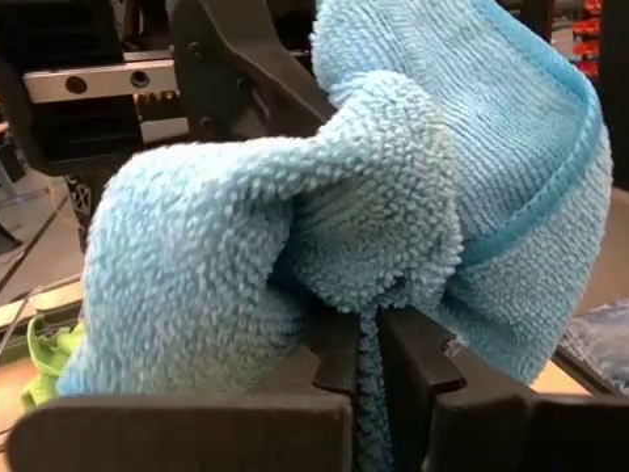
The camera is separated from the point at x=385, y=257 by 85 mm.
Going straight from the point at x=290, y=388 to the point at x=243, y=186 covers 33 mm.
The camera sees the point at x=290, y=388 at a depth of 60 mm.
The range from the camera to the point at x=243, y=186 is 71 mm.
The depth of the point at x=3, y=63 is 137 mm.
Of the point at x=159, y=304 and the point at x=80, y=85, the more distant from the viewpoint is the point at x=80, y=85.
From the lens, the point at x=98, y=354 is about 79 mm away.
